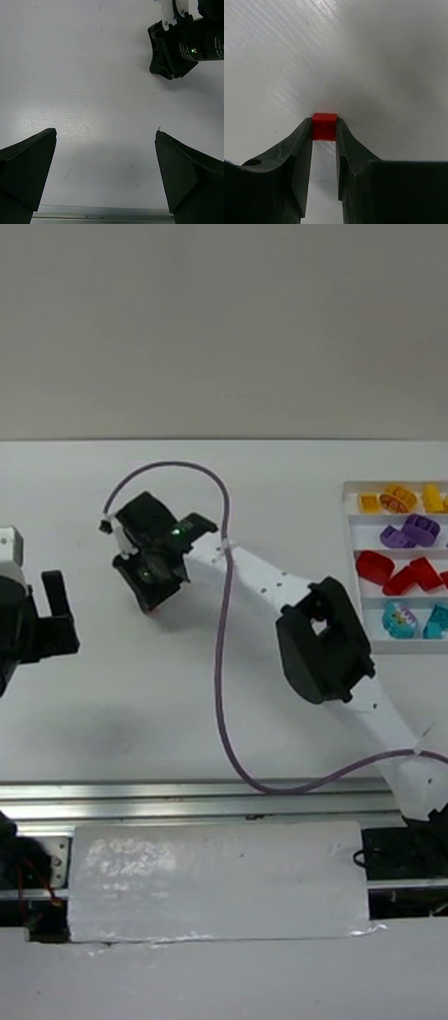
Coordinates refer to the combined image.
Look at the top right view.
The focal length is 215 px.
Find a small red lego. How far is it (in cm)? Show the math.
Location: (324, 127)
Opposite edges: (323, 140), (325, 113)
Size in pixels = sqrt((325 - 323)^2 + (140 - 113)^2) = 27 px
Real size ≈ 1.8 cm
Depth = focal length * real size / size in pixels = 215 * 1.8 / 27 = 14.3 cm
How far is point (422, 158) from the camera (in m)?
0.151
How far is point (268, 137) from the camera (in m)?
0.158
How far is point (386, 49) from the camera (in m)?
0.127
